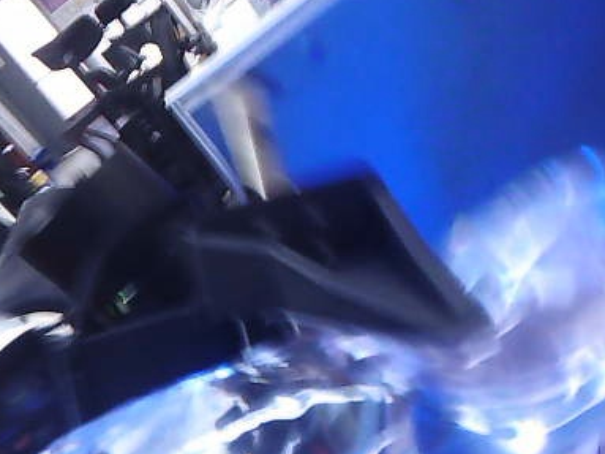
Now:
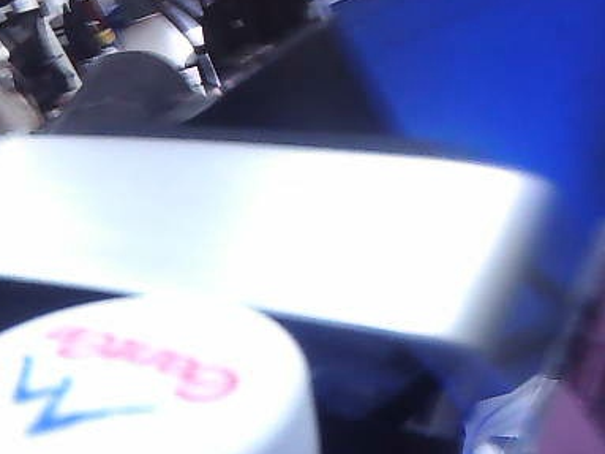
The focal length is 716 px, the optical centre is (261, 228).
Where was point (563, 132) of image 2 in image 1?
[413, 162]
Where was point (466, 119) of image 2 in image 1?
[331, 173]
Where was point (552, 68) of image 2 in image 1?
[385, 114]
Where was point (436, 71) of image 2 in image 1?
[293, 142]
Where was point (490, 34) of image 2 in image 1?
[326, 101]
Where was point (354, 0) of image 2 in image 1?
[207, 104]
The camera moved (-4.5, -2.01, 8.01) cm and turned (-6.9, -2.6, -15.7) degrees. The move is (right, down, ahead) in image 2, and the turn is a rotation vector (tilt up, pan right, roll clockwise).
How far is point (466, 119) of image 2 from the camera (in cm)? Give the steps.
In image 1: (331, 173)
Lens distortion: small
With the camera's turn undone = (331, 173) rotated by (6.9, 2.6, 15.7) degrees = (389, 112)
Disparity in x = 389 - 466 = -77 px
Pixels from centre = 389 - 261 = 128 px
Depth = (focal length · move right - pixels from centre · move ahead) / disparity = (716 · (-4.5) - 128 · 8.01) / (-77) = (-3222 - 1025.28) / (-77) = -4247.28 / (-77) = 55.2 cm
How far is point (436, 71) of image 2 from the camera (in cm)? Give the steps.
In image 1: (293, 142)
Lens distortion: small
With the camera's turn undone = (293, 142) rotated by (6.9, 2.6, 15.7) degrees = (361, 70)
Disparity in x = 361 - 436 = -75 px
Pixels from centre = 361 - 261 = 100 px
Depth = (focal length · move right - pixels from centre · move ahead) / disparity = (716 · (-4.5) - 100 · 8.01) / (-75) = (-3222 - 801) / (-75) = -4023 / (-75) = 53.6 cm
